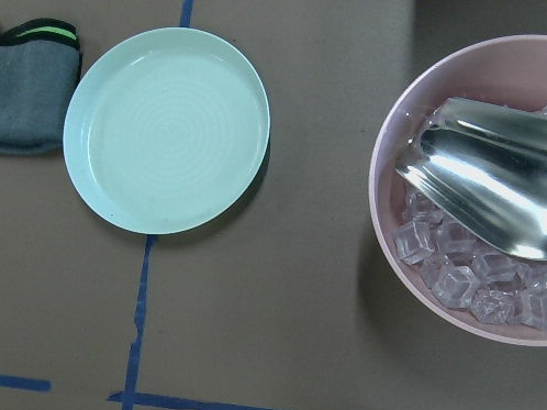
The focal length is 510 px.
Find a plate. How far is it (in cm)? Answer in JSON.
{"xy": [166, 140], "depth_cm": 45.5}
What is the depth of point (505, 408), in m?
0.39
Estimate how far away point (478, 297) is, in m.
0.36
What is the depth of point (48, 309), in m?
0.45
